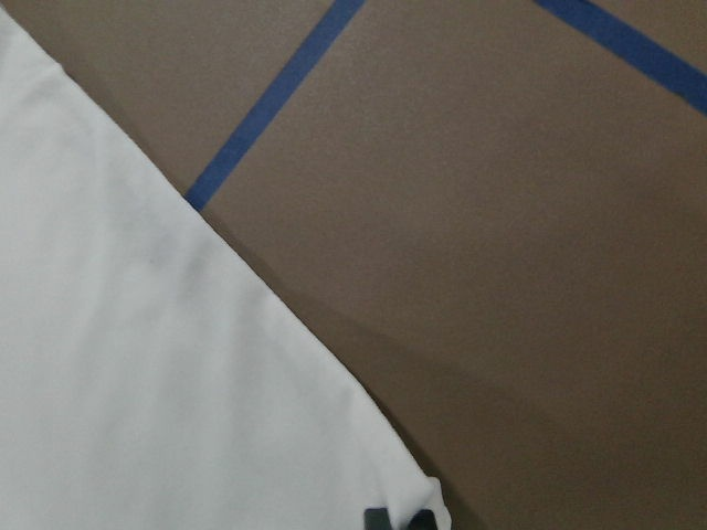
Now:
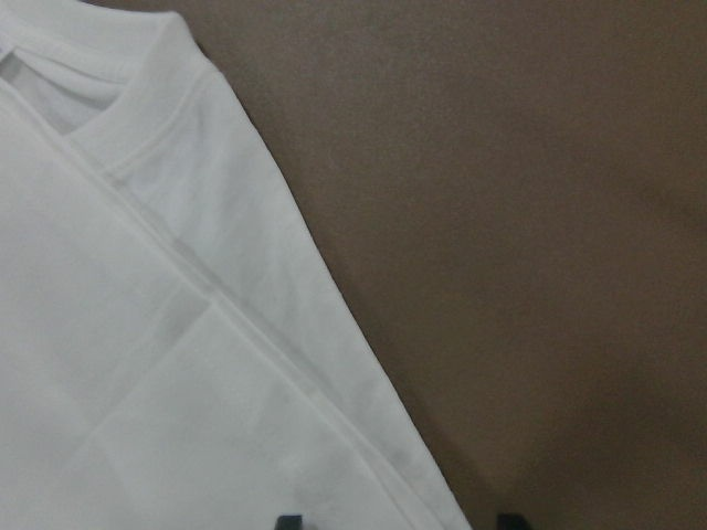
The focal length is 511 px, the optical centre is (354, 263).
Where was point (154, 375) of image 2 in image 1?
out of view
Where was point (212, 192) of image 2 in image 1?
out of view
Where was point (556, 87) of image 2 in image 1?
out of view
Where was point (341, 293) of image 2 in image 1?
out of view
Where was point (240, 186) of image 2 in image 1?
out of view
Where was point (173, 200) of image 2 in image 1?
out of view
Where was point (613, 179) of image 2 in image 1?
out of view
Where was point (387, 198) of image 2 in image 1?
out of view
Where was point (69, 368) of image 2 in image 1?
out of view
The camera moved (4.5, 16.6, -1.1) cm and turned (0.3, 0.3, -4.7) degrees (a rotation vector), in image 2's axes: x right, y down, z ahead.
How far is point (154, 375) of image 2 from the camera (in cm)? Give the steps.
Match in image 1: out of view, so can't triangulate
Depth by eye ~ 17.5 cm
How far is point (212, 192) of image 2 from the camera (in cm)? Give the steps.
Match in image 1: out of view, so can't triangulate
Depth by eye ~ 17.6 cm
